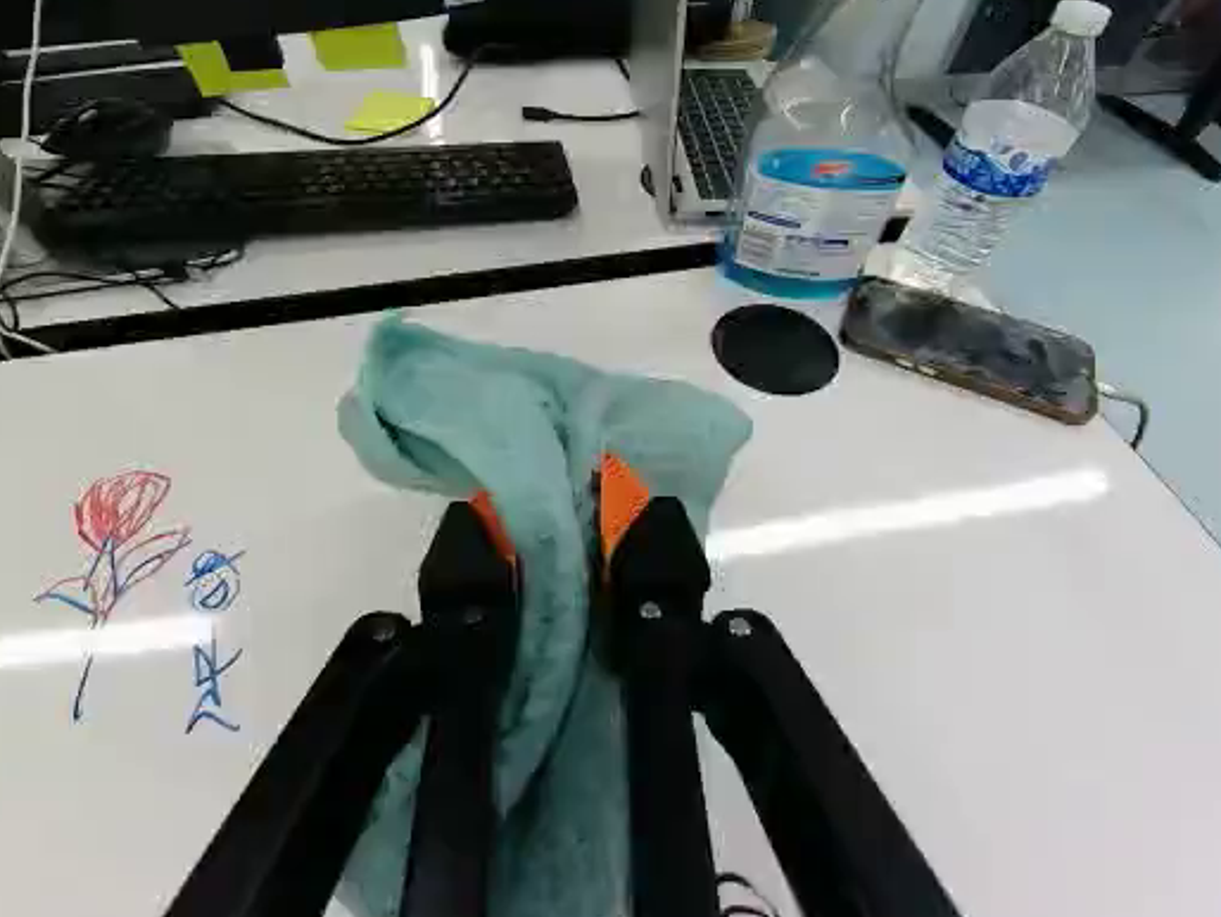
[request] The spray bottle is the target. Which way does the keyboard at 310,193 have to move in the image to reach it, right or left?
(A) right
(B) left
[reply] (A)
[request] I need the phone at the black disc. Do I move it left or right in the picture?
(A) right
(B) left
[reply] (B)
[request] which way does the black disc move in the image to get to the spray bottle, up or down?
(A) up
(B) down
[reply] (A)
[request] To bring the phone over to the keyboard at 310,193, does the robot need to move it down or up in the image?
(A) up
(B) down
[reply] (A)
[request] Is the black disc less than 13 centimetres in width?
(A) Yes
(B) No
[reply] (A)
